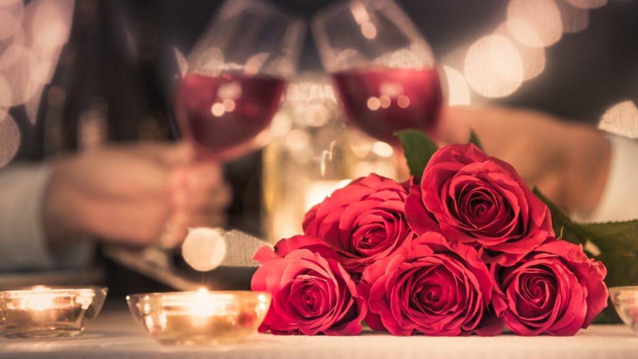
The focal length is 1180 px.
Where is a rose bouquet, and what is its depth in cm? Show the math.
Pixel: (432, 255)
Endpoints: (257, 258), (601, 263)
Apparent size = sqrt((601 - 257)^2 + (263 - 258)^2) = 344 px
Actual size: about 17.3 cm
Depth = focal length * actual size / apparent size = 1180 * 17.3 / 344 = 59.3 cm
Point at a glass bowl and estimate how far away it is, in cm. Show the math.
Pixel: (200, 315)
Endpoints: (133, 315), (265, 314)
Apparent size = sqrt((265 - 133)^2 + (315 - 314)^2) = 132 px
Actual size: about 6.2 cm
Depth = focal length * actual size / apparent size = 1180 * 6.2 / 132 = 55.4 cm
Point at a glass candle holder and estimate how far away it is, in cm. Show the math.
Pixel: (313, 154)
Endpoints: (273, 241), (331, 83)
Apparent size = sqrt((331 - 273)^2 + (241 - 83)^2) = 168 px
Actual size: about 15.5 cm
Depth = focal length * actual size / apparent size = 1180 * 15.5 / 168 = 108.9 cm
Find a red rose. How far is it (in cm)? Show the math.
Pixel: (478, 204)
Endpoints: (422, 177), (552, 235)
Apparent size = sqrt((552 - 422)^2 + (235 - 177)^2) = 142 px
Actual size: about 7.1 cm
Depth = focal length * actual size / apparent size = 1180 * 7.1 / 142 = 59.0 cm
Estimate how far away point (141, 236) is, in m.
1.30
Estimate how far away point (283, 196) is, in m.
1.08
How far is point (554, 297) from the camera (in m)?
0.59
